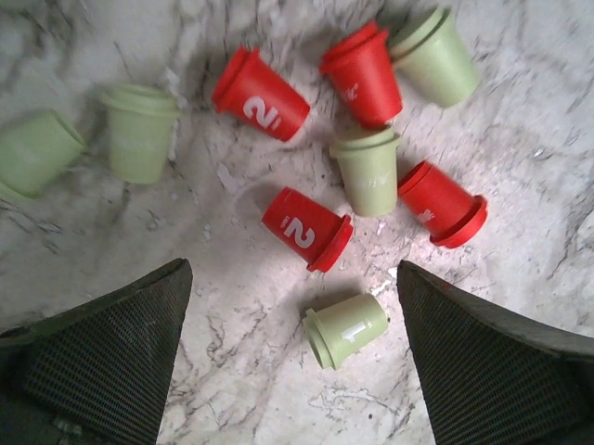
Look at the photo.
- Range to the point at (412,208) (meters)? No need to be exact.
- Around 0.20 m.
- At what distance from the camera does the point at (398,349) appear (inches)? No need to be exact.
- Around 9 in.
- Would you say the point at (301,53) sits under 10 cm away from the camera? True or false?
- False.
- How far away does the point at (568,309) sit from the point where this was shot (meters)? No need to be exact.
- Around 0.24 m.
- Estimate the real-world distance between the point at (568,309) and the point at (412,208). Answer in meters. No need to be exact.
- Around 0.14 m.
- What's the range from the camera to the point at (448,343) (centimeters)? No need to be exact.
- Around 10 cm.
